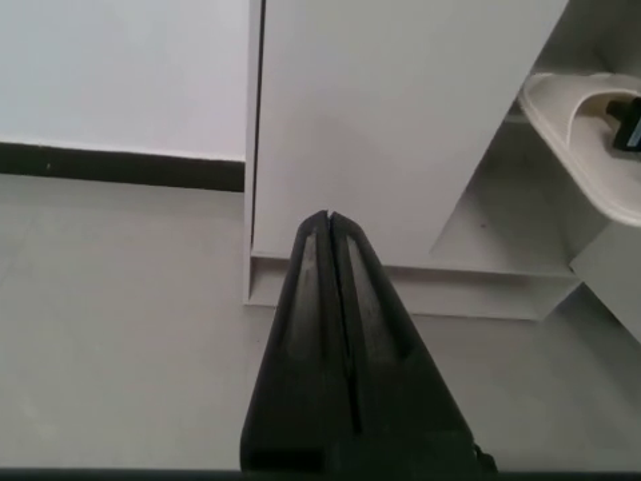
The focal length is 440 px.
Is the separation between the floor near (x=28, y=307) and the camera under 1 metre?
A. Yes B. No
A. Yes
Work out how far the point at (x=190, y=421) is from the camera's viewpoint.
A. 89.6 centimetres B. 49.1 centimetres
B. 49.1 centimetres
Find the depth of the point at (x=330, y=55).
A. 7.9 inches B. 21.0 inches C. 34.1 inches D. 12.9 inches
D. 12.9 inches
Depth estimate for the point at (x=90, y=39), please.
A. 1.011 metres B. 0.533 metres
B. 0.533 metres
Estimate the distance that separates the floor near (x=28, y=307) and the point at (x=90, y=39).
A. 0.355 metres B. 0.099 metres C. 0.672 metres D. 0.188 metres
A. 0.355 metres
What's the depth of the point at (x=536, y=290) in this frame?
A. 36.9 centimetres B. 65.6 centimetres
B. 65.6 centimetres
